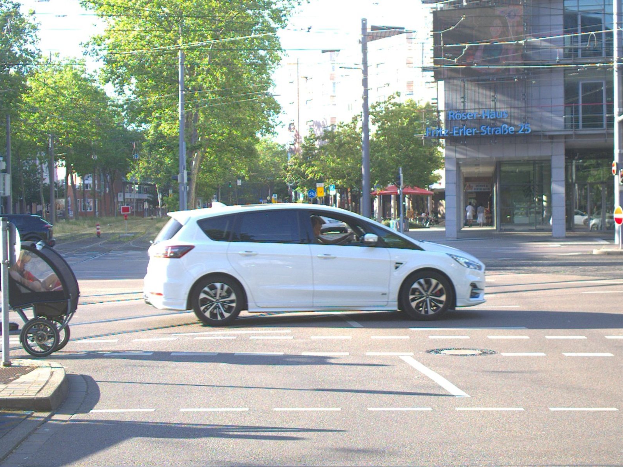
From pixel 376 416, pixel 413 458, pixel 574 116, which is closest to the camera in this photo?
pixel 413 458

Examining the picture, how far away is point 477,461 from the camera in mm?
8169

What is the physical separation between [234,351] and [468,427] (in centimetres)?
554

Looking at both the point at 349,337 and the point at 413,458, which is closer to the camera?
the point at 413,458

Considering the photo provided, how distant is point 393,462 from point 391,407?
7.93 feet

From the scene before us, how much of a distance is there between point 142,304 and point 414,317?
369 cm

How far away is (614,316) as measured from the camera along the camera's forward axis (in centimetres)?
1888

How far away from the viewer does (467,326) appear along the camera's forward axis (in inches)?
689

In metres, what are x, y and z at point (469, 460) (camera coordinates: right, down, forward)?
(0.98, 1.39, 8.25)

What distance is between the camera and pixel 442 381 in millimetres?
12076

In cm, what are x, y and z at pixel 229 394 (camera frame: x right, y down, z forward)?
(-69, 134, 1122)

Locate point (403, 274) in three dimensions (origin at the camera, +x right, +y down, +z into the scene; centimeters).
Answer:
(125, 55, 1814)

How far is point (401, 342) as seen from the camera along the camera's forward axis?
15.6 meters

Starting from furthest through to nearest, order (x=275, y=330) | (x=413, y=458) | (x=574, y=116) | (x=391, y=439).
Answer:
(x=574, y=116)
(x=275, y=330)
(x=391, y=439)
(x=413, y=458)

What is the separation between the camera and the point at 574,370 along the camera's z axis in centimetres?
1301

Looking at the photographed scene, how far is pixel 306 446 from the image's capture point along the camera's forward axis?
8.72 meters

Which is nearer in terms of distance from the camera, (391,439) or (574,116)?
(391,439)

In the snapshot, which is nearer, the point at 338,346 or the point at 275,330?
the point at 338,346

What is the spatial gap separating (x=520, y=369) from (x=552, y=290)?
12119mm

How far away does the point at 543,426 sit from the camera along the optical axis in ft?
31.0

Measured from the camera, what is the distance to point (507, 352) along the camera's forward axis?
47.9ft

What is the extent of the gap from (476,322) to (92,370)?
6.82 m

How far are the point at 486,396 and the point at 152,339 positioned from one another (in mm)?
6099
